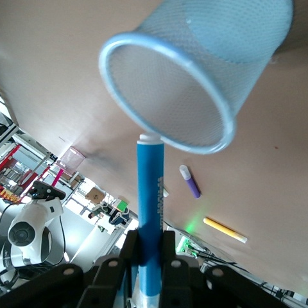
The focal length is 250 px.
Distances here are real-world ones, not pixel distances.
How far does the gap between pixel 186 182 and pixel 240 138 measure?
0.28m

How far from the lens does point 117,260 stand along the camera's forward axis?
12.2 cm

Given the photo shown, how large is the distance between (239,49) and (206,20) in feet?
0.07

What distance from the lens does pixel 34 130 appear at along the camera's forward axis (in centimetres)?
132.6

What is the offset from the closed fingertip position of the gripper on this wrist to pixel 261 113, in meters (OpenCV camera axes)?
(0.109, -0.101, 0.078)

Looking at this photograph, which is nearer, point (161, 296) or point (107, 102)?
point (161, 296)

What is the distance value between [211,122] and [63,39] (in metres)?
0.30

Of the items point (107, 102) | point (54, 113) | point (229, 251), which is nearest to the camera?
point (107, 102)

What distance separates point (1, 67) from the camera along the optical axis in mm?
685

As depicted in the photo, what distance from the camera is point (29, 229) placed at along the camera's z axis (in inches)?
26.15

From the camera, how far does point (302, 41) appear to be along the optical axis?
6.43 inches

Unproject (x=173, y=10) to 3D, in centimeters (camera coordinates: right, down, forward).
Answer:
(0.9, -6.9, 11.8)

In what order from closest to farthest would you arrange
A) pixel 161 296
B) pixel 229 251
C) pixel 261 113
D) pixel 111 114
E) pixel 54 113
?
pixel 161 296 → pixel 261 113 → pixel 111 114 → pixel 54 113 → pixel 229 251

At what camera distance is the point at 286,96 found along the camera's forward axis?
0.21 metres

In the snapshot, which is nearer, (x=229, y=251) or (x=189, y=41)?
(x=189, y=41)

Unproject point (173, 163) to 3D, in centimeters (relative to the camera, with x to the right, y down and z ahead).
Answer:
(4.1, 2.1, 51.5)

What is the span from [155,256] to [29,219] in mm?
645

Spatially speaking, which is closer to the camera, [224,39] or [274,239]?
[224,39]

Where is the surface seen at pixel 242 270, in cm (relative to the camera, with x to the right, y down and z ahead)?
(41.8, 55.2, 114.4)

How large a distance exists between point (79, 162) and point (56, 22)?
827 mm

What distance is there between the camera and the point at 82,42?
0.34m

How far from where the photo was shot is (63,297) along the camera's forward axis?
104 millimetres

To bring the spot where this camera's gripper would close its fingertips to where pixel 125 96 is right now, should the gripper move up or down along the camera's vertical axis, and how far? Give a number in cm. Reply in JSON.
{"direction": "up", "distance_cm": 9.9}

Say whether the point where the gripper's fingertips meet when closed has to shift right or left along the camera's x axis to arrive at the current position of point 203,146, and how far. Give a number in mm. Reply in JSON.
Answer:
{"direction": "right", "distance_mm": 34}

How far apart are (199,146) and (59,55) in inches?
13.50

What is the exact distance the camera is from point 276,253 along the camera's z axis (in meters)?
0.61

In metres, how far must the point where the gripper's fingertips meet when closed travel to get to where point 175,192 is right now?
0.54
